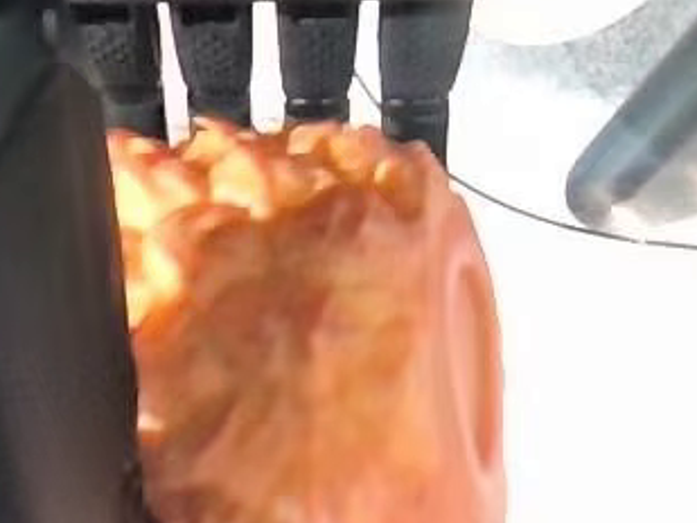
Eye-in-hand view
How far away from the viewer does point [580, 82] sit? 0.367 meters.
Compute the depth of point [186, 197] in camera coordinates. 0.110 meters.
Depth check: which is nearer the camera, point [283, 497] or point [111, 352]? Point [111, 352].
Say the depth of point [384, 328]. 0.100 meters.
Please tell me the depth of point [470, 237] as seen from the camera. 0.117 meters.
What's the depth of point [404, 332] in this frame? 0.101 meters.
